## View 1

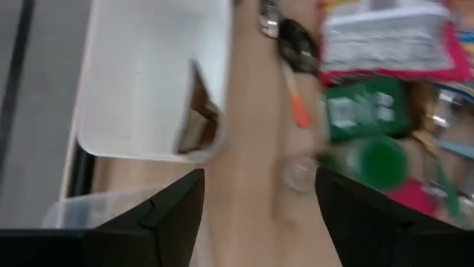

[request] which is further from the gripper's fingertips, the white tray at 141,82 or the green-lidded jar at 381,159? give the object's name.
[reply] the white tray
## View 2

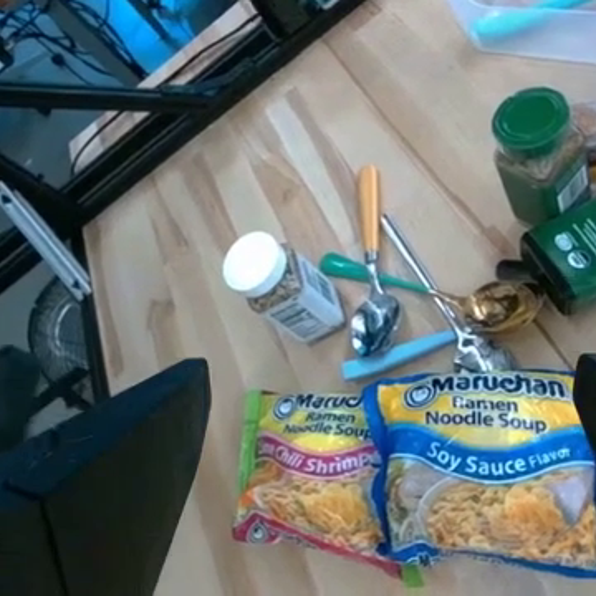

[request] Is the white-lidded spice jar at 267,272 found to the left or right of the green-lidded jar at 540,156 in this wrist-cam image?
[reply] left
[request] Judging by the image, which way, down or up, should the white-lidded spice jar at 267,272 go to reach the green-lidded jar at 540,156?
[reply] up
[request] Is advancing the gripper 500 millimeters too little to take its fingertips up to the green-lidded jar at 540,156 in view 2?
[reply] no
